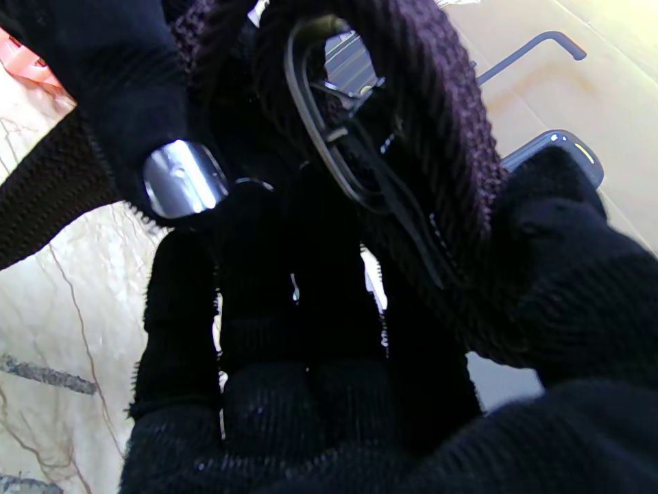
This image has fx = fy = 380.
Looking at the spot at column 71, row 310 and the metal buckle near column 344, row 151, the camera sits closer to the metal buckle near column 344, row 151.
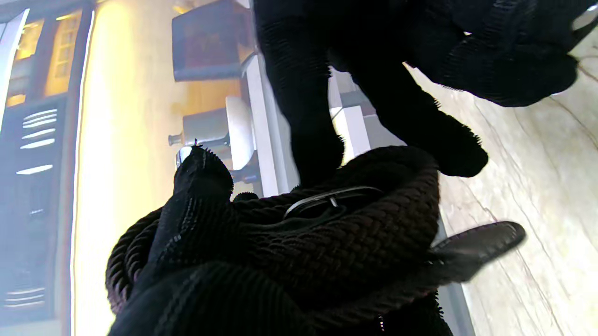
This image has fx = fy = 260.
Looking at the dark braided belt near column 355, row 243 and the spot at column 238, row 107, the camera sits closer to the dark braided belt near column 355, row 243.
